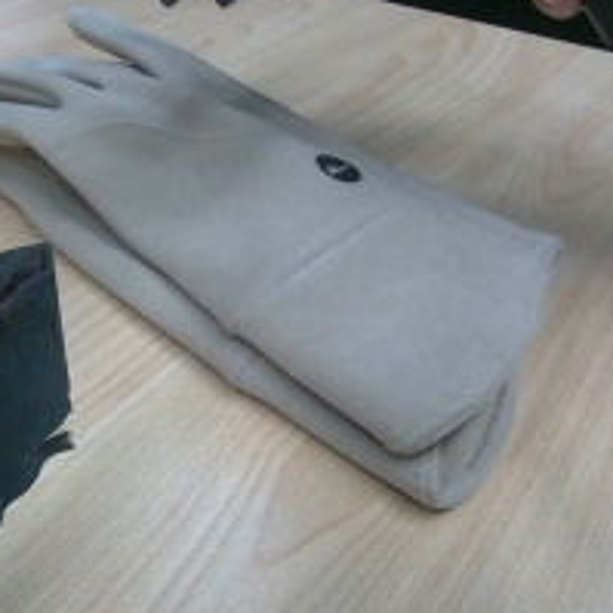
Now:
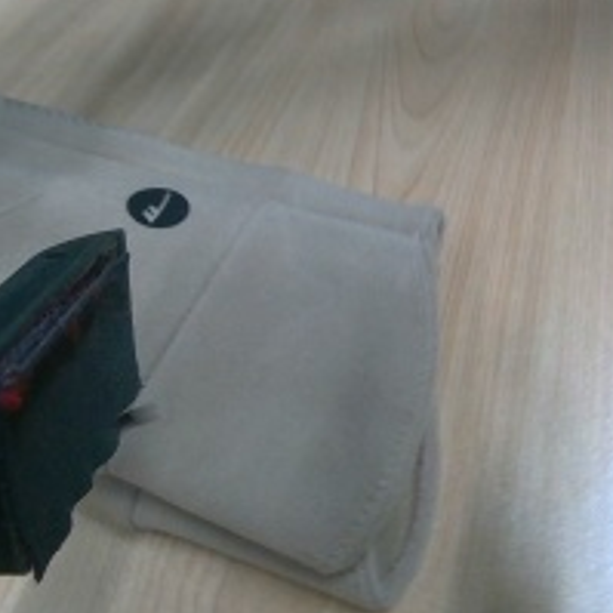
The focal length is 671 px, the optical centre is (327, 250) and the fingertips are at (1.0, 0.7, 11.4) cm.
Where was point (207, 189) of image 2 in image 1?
[377, 174]
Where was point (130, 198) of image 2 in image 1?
[319, 155]
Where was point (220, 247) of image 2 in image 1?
[378, 208]
